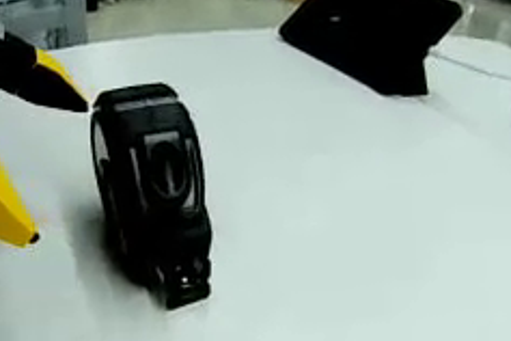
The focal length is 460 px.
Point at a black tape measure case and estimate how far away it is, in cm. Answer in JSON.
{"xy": [145, 154], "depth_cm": 21.0}
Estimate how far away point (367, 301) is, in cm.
23.6
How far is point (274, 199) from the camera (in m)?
0.303
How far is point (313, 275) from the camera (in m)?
0.250
